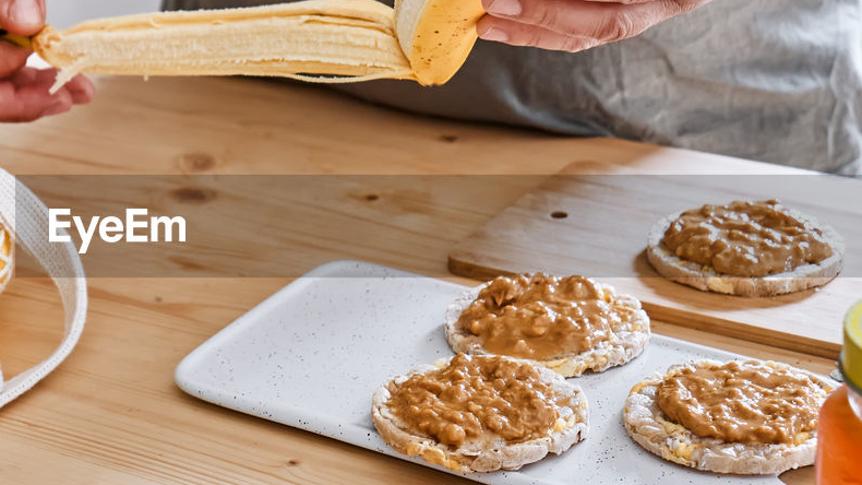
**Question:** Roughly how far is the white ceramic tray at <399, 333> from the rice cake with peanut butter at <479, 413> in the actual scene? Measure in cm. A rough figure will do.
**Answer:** 11

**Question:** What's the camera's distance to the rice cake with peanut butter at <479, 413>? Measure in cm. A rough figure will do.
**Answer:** 86

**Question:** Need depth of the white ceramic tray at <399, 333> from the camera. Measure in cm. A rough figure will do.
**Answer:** 96

